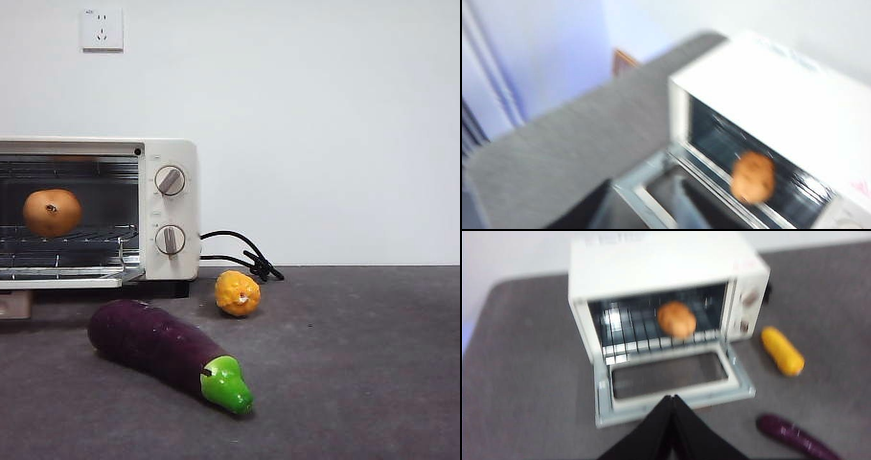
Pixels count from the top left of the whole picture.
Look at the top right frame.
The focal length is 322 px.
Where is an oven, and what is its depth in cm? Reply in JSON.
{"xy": [785, 96], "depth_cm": 50.1}
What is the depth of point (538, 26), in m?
1.19
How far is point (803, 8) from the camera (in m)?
0.70
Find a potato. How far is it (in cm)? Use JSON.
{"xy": [753, 177], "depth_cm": 48.1}
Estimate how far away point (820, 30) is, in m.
0.70
